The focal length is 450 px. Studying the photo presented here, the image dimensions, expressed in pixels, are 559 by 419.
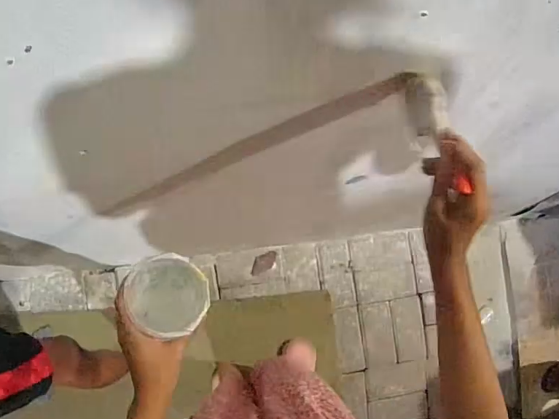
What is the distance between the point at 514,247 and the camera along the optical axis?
63.33 inches

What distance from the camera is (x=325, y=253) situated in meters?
1.428

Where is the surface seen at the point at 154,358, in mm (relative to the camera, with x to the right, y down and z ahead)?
(-132, 160, 449)

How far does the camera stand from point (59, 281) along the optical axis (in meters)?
1.344

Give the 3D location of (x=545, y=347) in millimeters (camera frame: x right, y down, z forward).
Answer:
(1100, 527, 1525)

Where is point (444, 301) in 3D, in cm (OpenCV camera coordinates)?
(17.5, 9.3, 44.3)

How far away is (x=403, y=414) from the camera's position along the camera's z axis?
134.0 centimetres

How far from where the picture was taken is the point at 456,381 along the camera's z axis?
0.405 meters

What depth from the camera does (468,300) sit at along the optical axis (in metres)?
0.423

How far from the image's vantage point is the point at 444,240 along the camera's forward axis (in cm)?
42.9

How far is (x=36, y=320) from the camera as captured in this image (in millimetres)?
1323

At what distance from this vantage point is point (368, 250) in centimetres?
145.1
